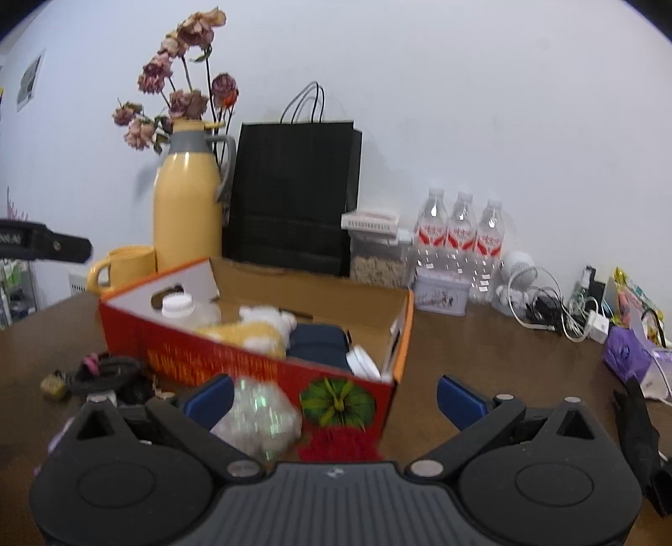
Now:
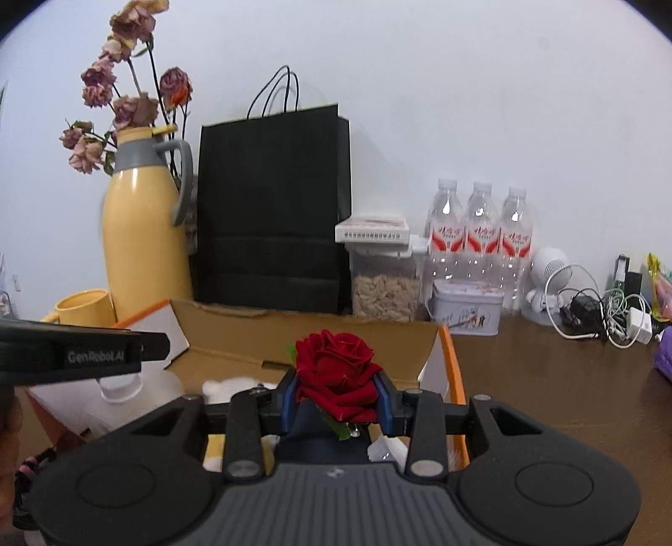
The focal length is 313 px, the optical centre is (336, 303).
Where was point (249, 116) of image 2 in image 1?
[282, 120]
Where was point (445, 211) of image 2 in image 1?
[433, 213]
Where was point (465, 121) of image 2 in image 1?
[458, 141]
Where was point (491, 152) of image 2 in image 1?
[477, 168]
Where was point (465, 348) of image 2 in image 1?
[437, 323]
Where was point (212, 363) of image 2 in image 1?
[237, 308]
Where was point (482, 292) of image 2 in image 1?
[453, 279]
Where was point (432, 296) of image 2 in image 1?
[414, 280]
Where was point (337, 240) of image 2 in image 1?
[342, 226]
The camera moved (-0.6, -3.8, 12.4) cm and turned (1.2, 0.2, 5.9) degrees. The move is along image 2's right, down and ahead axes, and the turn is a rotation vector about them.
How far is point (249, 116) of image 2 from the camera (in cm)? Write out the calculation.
In image 1: (282, 120)
Lens distortion: too large to triangulate
Estimated depth ≈ 51.6 cm
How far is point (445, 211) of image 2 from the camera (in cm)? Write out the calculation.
In image 1: (433, 213)
Lens distortion: too large to triangulate
Estimated depth ≈ 47.8 cm
